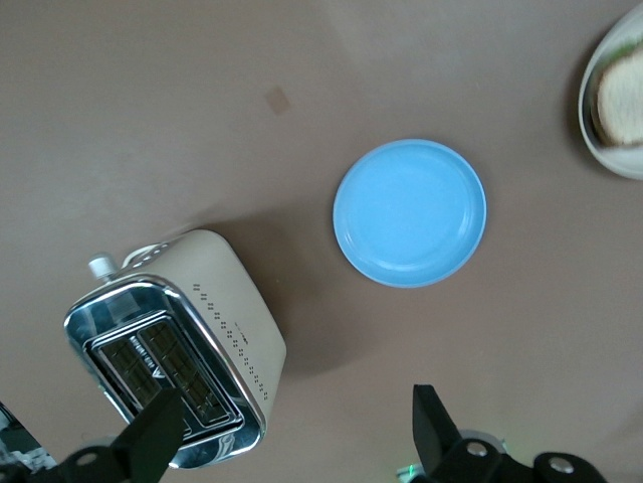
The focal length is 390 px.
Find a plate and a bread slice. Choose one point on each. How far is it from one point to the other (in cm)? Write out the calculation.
Plate: pixel (409, 210), depth ≈ 52.2 cm
Bread slice: pixel (617, 113), depth ≈ 46.1 cm
Difference across the image ≈ 26.1 cm
Depth difference = 52.2 − 46.1 = 6.1 cm
Distance = √(difference across the image² + depth difference²) = √(26.1² + 6.1²) = 26.8 cm
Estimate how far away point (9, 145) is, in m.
0.533
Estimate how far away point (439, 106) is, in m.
0.486
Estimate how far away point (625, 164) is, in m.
0.480
